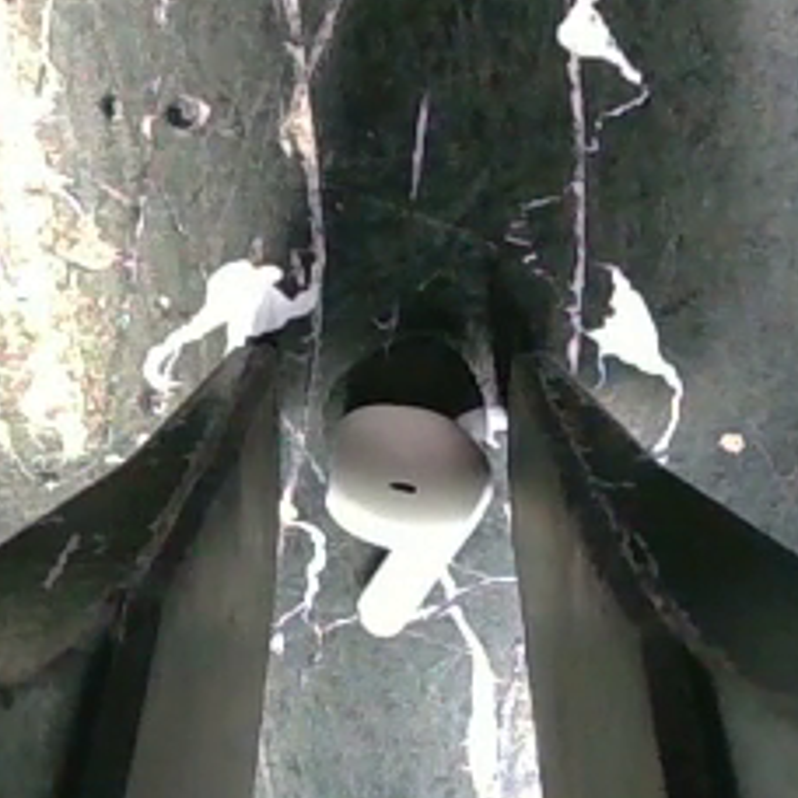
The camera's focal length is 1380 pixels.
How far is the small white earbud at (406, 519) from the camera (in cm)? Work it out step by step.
Real span ≈ 1.6 cm
Edges: (334, 519), (477, 519)
Span in the image = 477 - 334 = 143 px
Depth = focal length * real span / span in the image = 1380 * 1.6 / 143 = 15.4 cm
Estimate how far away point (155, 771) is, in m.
0.078
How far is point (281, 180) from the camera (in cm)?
14.3
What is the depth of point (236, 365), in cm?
14.0
